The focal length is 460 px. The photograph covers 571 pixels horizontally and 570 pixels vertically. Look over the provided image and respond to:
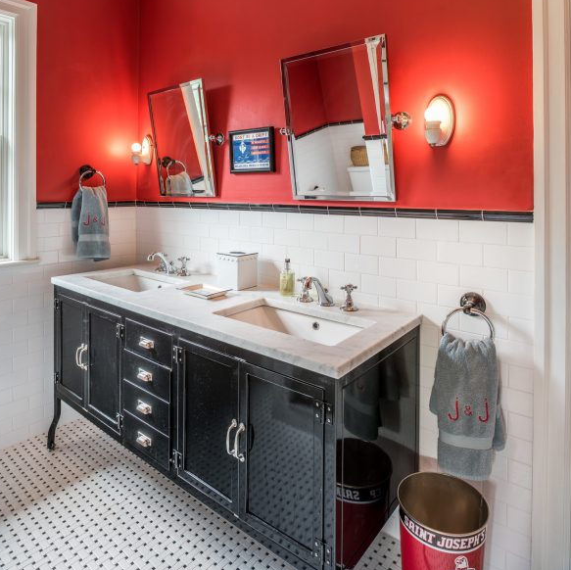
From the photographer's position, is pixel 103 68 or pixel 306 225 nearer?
pixel 306 225

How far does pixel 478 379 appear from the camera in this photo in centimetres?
179

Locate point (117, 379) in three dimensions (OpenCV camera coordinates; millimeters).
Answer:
(-888, 498, 2434)

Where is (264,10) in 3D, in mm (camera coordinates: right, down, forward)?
(-112, -1499, 2523)

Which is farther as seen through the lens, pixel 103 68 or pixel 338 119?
pixel 103 68

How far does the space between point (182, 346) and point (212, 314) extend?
0.19 metres

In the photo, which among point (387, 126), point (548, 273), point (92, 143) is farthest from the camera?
point (92, 143)

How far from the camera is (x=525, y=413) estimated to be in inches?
71.4

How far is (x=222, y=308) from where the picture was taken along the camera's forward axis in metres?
2.18

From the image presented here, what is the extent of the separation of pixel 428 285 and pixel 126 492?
191 cm

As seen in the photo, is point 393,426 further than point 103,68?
No

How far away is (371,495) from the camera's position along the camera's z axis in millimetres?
1818

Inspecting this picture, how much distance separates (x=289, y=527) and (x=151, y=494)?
1.07m

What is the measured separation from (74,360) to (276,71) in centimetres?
202

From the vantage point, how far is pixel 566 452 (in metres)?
1.73

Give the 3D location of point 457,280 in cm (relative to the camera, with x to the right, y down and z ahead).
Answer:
(73, -2, 195)

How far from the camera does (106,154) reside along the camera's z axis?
10.6ft

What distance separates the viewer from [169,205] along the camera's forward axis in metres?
3.23

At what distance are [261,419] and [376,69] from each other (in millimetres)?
1583

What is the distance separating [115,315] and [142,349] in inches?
11.0

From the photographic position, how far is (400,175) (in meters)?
2.10

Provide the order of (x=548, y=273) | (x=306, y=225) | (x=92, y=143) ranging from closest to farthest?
(x=548, y=273)
(x=306, y=225)
(x=92, y=143)

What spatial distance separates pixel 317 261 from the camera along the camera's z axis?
7.99 ft
